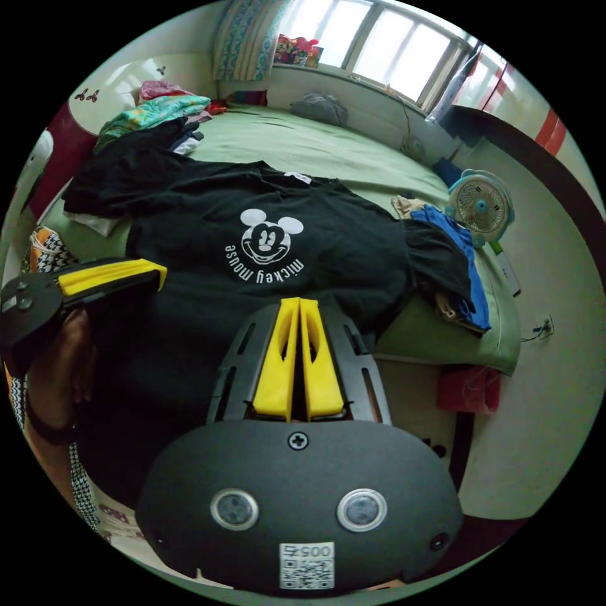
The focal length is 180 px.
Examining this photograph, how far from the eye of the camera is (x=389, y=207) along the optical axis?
39.1 cm

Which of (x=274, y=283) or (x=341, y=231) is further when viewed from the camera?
(x=341, y=231)

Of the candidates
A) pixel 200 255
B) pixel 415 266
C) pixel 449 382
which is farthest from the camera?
pixel 449 382

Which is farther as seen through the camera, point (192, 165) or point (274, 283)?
point (192, 165)

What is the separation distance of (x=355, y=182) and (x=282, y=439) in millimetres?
524

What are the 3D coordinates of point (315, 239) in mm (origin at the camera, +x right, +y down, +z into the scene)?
(20, -115, 285)

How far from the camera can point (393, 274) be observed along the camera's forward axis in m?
0.28

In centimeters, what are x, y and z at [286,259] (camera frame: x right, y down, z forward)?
(-2.6, -7.4, 26.3)

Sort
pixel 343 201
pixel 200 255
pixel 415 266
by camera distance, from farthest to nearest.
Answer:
pixel 343 201 > pixel 415 266 > pixel 200 255

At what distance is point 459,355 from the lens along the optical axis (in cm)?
33.4

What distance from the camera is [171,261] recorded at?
23.9 cm

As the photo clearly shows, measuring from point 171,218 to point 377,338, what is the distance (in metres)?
0.42

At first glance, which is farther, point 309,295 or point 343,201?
point 343,201

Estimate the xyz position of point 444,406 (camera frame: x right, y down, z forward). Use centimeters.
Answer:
(75.0, 52.5, 67.2)

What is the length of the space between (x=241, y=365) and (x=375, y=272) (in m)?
0.27

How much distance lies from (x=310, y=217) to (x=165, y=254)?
27.1 centimetres

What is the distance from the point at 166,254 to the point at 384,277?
37.3 centimetres

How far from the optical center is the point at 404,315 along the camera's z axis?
0.29 meters

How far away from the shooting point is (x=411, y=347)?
318 millimetres

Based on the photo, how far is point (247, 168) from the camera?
33.7 cm

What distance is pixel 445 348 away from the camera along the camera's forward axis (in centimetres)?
32.1

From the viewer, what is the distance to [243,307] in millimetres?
224

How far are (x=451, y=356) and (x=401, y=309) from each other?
233mm
